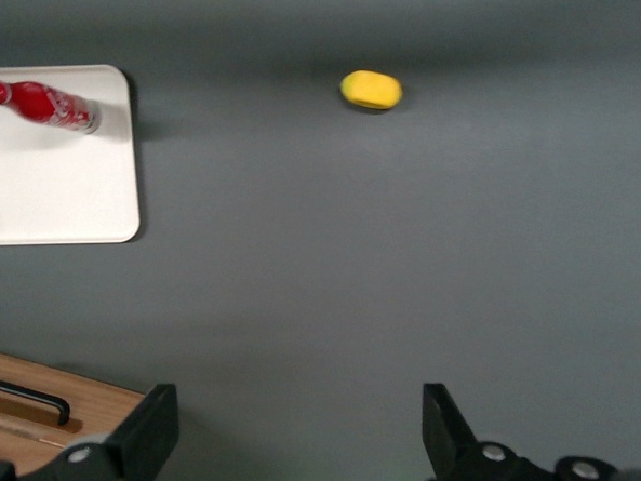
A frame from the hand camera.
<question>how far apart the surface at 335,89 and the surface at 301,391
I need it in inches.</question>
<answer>Around 19.1in</answer>
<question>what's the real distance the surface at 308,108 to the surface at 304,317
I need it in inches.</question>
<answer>Around 12.8in</answer>
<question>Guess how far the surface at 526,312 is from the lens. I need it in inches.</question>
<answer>Around 26.2in</answer>
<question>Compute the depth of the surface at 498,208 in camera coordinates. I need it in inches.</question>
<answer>Around 25.4in</answer>
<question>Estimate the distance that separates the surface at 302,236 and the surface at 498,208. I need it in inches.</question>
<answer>Around 12.2in</answer>
